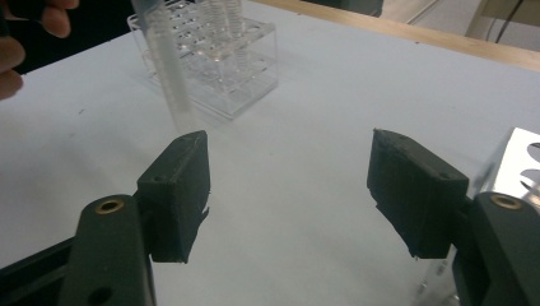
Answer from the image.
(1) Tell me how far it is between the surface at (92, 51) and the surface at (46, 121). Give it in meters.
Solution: About 0.169 m.
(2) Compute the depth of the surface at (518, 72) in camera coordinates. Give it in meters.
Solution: About 0.320 m.
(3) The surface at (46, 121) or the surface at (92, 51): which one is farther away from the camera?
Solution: The surface at (92, 51).
